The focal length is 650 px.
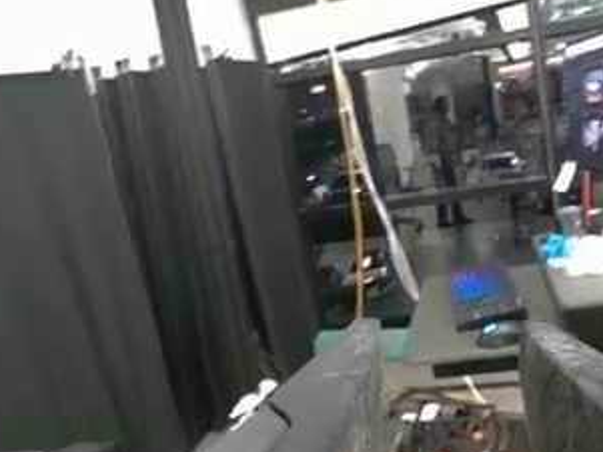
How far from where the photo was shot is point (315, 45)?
11.550 ft

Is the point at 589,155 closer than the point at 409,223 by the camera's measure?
Yes

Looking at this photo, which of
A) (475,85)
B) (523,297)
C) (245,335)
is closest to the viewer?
(245,335)

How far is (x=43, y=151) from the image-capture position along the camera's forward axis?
2.585 meters

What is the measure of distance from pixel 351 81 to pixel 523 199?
1142mm

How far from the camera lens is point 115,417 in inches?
106.94

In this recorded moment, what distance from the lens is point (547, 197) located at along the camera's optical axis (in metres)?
3.369

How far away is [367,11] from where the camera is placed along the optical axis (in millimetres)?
3438

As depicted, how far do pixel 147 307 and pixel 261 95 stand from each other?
1.142 meters

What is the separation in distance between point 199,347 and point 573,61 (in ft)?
7.091

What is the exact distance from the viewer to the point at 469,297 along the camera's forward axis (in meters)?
1.525

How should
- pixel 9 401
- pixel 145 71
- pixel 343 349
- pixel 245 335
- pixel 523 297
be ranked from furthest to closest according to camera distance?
1. pixel 145 71
2. pixel 9 401
3. pixel 523 297
4. pixel 245 335
5. pixel 343 349

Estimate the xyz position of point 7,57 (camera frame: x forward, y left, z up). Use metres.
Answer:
(2.609, 1.078, 0.631)

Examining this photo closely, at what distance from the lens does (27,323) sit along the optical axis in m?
2.492

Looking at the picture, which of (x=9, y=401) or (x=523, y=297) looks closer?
(x=523, y=297)

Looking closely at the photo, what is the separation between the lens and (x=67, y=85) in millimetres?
2669

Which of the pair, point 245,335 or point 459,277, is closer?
point 245,335

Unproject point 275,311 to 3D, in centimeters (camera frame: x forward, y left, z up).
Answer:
(305.1, 10.5, -39.2)

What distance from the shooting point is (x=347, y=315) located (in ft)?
12.271

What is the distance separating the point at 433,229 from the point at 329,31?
121.2 centimetres

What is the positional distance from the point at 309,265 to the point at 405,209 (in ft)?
2.032

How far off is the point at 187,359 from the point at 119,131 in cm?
104.3

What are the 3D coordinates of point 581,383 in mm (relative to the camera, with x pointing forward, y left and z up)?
(75, -34, -19)
